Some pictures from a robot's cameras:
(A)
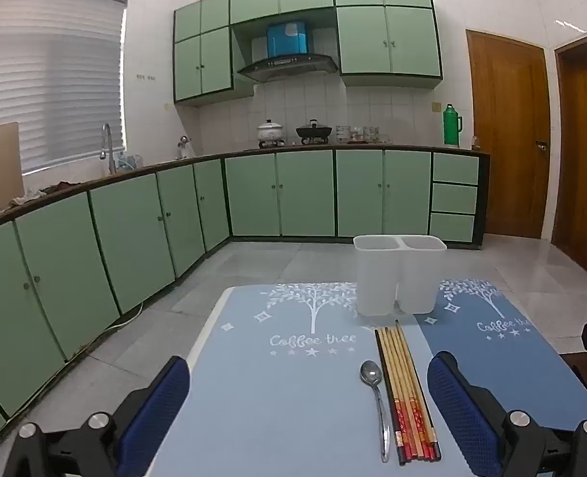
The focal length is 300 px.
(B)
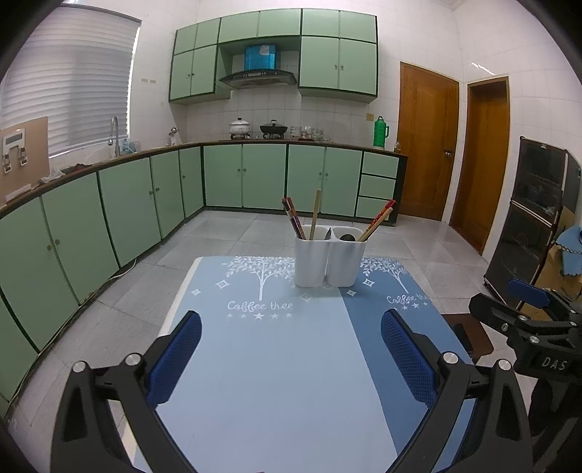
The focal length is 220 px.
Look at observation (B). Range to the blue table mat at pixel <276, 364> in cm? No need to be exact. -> 32
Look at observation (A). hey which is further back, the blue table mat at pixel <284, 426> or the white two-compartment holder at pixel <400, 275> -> white two-compartment holder
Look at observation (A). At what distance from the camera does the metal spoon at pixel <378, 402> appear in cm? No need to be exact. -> 30
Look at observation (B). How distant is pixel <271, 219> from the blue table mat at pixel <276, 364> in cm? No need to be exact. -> 197
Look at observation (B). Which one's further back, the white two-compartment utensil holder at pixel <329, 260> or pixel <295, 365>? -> white two-compartment utensil holder at pixel <329, 260>
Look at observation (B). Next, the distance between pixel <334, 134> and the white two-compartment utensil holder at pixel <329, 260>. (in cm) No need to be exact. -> 238
